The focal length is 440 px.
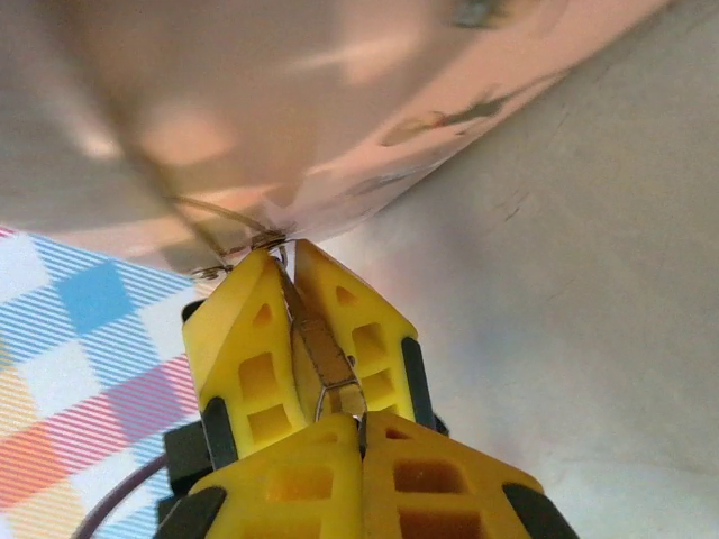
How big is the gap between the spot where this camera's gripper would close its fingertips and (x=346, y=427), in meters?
0.013

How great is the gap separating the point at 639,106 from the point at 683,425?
0.078m

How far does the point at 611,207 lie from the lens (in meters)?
0.098

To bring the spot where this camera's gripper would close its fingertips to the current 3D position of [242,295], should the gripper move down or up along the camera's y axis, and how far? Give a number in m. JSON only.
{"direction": "up", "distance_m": 0.029}

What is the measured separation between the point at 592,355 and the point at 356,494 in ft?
0.315

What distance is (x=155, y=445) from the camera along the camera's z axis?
63.7 cm

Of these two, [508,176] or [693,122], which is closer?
[693,122]

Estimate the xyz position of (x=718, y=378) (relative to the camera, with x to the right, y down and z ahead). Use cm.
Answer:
(7.7, 2.3, 9.2)

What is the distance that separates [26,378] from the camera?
24.13 inches

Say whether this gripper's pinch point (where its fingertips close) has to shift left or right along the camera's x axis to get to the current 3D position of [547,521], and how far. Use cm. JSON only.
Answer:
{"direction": "right", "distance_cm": 2.3}

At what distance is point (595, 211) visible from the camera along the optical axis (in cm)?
10.3

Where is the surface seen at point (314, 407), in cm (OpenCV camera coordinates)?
(-0.9, 3.1, 10.2)

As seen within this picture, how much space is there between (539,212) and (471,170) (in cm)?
3.0

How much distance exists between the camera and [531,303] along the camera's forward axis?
0.474ft

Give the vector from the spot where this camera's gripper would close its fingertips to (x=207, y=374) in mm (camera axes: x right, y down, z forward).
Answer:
(-37, -10, 13)

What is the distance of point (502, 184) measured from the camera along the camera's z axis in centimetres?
13.1

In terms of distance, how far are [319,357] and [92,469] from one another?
0.683 metres

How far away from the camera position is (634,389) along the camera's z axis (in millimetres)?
117

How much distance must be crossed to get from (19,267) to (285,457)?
727mm

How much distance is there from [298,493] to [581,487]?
0.145 metres

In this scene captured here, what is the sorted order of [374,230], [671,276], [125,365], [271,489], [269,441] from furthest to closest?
[125,365], [374,230], [269,441], [671,276], [271,489]

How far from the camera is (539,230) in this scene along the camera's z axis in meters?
0.125

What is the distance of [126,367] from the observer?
63.9cm

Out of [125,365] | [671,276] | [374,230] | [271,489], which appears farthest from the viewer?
[125,365]

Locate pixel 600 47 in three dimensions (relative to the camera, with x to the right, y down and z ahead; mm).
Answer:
(47, -42, 83)

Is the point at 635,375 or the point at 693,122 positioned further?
the point at 635,375

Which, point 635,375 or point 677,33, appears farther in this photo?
point 635,375
